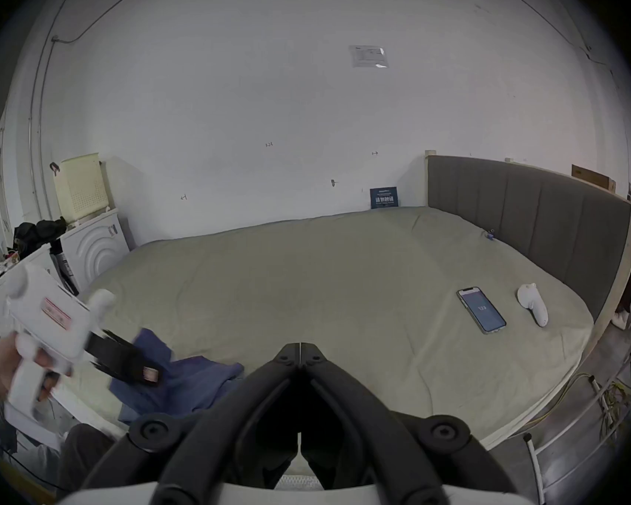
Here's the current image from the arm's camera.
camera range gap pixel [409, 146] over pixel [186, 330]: 68.1 centimeters
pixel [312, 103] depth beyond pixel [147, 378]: 83.5 centimeters
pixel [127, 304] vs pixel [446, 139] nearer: pixel [127, 304]
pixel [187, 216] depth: 124.3 centimeters
